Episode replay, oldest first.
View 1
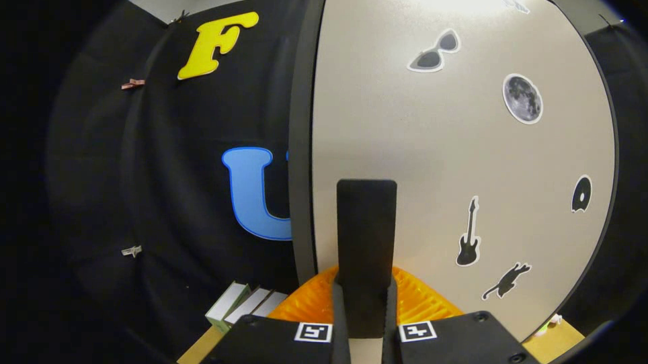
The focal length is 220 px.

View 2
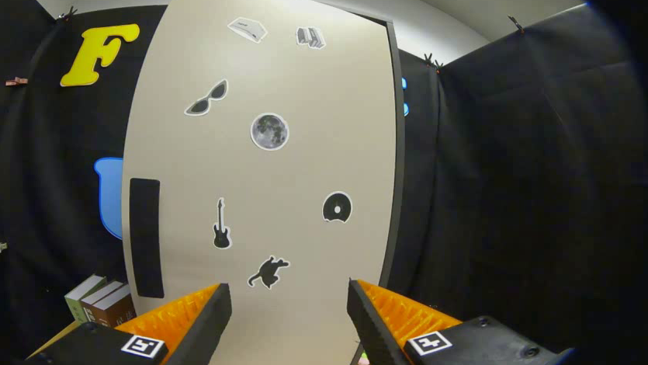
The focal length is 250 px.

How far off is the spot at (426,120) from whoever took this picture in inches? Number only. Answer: 45.4
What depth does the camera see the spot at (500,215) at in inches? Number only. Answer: 31.4
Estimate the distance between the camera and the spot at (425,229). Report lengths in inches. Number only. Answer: 45.1
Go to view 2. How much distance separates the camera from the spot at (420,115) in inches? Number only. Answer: 45.1
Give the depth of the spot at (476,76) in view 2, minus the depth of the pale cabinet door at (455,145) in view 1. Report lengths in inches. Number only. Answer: 31.2
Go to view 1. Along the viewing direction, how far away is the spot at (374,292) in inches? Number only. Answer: 4.1
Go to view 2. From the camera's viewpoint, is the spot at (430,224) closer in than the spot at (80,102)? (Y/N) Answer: N
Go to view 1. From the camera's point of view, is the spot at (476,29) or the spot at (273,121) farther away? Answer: spot at (273,121)
